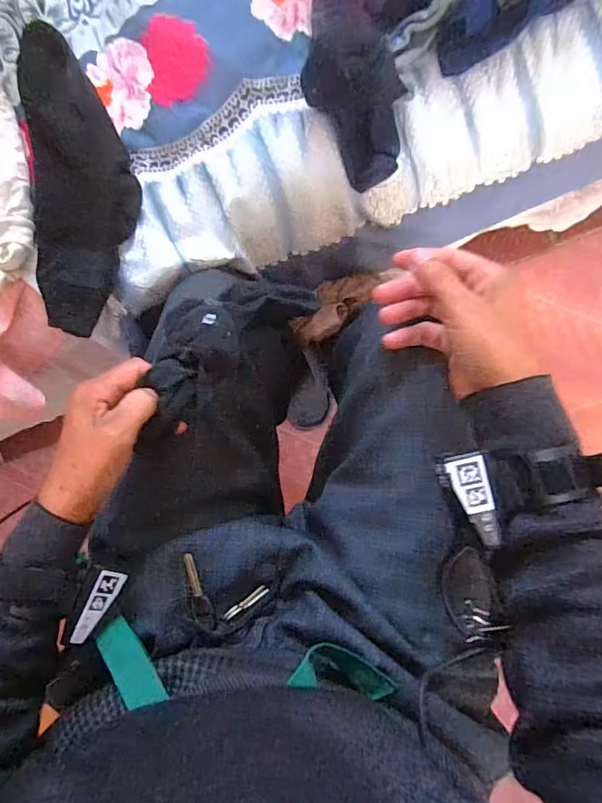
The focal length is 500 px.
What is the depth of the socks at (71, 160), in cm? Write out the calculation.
Edge pixels: (52, 25), (83, 337)
True size: about 31.2 cm
Apparent size = sqrt((83 - 52)^2 + (337 - 25)^2) = 314 px
Distance = focal length * true size / apparent size = 500 * 31.2 / 314 = 49.7 cm
